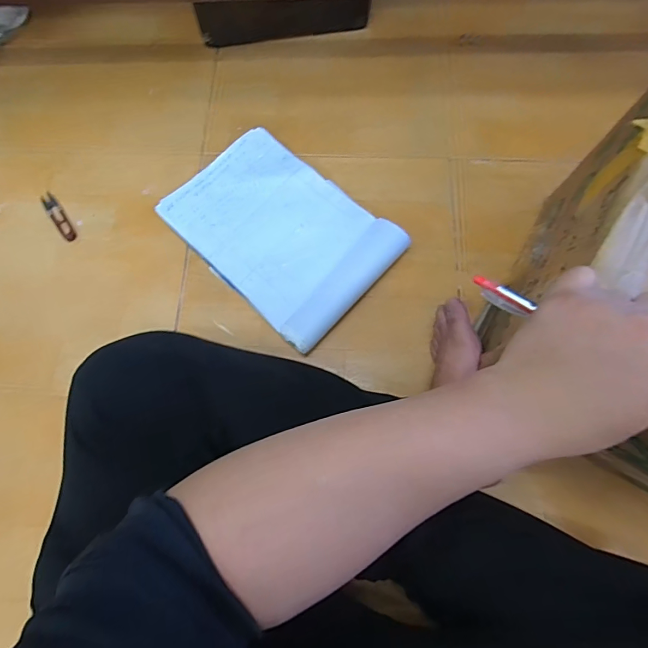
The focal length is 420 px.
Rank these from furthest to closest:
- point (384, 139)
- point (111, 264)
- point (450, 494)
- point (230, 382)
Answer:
point (384, 139) → point (111, 264) → point (230, 382) → point (450, 494)

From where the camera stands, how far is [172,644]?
0.176 meters

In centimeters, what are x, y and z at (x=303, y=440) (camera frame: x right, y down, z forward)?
(-1.3, 6.8, 24.9)

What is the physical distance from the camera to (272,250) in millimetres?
616

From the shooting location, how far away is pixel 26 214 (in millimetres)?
637

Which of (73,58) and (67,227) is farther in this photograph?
(73,58)

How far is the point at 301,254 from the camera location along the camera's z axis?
611 mm

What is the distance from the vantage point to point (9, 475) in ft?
1.698

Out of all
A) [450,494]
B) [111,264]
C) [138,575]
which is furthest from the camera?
[111,264]

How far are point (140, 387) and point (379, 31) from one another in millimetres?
751

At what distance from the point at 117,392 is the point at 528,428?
0.313 m

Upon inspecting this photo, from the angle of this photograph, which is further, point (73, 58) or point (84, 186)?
point (73, 58)

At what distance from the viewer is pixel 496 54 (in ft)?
2.357

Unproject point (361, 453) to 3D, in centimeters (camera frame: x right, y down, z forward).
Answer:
(1.9, 7.1, 23.9)

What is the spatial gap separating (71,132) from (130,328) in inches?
15.29

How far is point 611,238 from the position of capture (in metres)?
0.300

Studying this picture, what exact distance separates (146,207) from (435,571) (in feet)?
2.076

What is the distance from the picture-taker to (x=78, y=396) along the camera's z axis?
1.218ft

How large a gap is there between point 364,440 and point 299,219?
448 mm

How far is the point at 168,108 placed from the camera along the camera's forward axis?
2.319 feet

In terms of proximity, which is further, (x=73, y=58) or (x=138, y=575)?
(x=73, y=58)

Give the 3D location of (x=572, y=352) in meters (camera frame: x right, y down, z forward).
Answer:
(0.140, 0.016, 0.250)

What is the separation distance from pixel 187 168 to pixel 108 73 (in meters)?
0.261
